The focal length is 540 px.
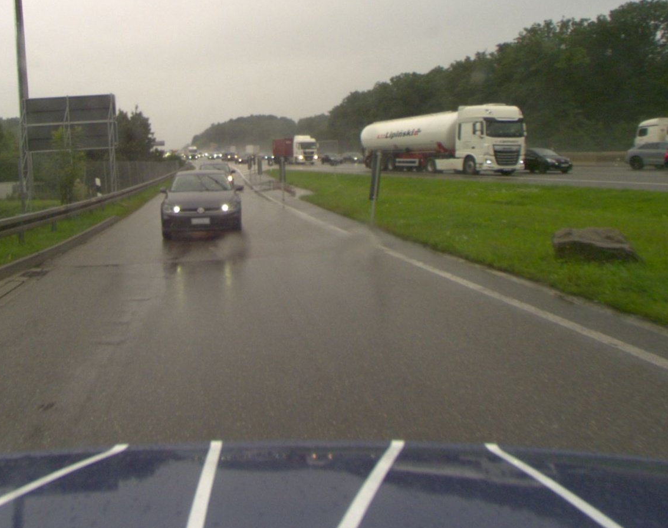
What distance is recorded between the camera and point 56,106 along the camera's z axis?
2267cm

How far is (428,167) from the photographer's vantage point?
35.2 meters

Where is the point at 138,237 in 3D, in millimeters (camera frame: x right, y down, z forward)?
(-4725, -582, 12273)

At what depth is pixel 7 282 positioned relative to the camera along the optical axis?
288 inches

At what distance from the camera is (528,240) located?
35.2 ft

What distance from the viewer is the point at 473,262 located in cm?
863

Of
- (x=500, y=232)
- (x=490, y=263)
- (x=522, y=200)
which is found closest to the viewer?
(x=490, y=263)

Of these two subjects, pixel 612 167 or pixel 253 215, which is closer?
pixel 253 215

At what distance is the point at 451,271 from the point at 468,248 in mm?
1209

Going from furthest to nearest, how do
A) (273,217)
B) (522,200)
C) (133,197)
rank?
1. (133,197)
2. (522,200)
3. (273,217)

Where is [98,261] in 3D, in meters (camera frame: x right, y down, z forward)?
(-4.34, 0.00, 9.28)

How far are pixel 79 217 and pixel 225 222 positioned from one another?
4.47 m

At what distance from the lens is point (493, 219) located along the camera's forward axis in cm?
1324

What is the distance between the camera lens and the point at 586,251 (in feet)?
24.9

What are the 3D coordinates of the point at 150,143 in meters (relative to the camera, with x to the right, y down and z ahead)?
(-17.00, -10.86, 46.01)

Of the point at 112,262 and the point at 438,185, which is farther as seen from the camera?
the point at 438,185

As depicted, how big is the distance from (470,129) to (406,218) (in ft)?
63.7

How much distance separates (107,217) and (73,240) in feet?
14.3

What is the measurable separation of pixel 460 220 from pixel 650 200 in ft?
23.1

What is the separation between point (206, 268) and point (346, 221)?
6945 millimetres

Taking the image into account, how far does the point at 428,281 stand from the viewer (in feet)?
25.6

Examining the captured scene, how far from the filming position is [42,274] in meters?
8.35
